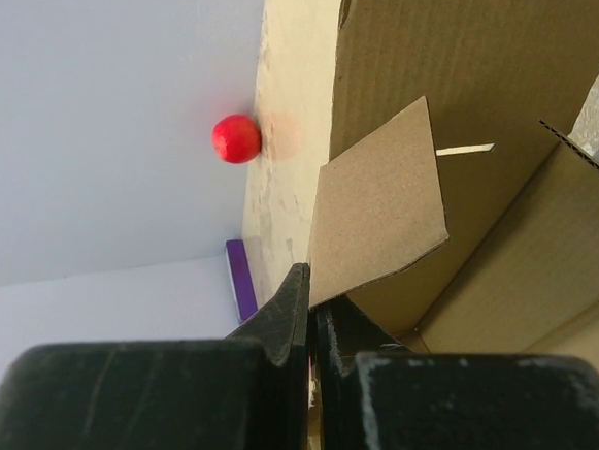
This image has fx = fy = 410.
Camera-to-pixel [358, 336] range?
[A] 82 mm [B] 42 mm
A
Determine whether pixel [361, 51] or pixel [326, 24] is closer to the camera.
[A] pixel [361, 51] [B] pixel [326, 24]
A
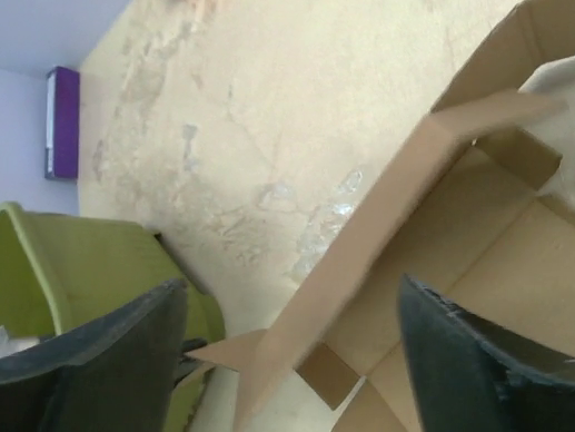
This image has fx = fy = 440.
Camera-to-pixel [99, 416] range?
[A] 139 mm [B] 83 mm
B
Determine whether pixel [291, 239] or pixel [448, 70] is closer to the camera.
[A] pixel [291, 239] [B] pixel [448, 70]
B
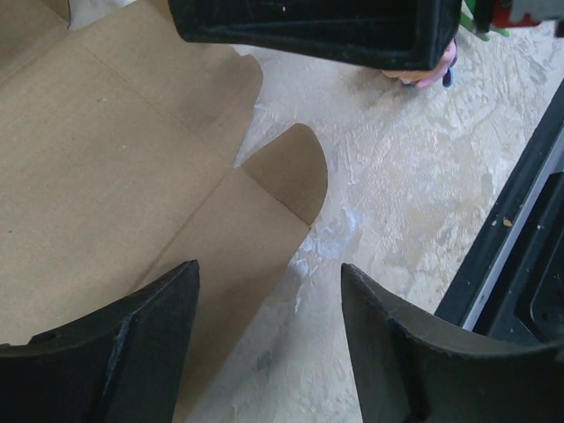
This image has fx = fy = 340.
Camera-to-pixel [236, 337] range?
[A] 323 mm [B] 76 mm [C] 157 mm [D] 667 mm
C
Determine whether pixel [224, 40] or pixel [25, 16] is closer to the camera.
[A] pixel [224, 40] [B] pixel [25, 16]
A
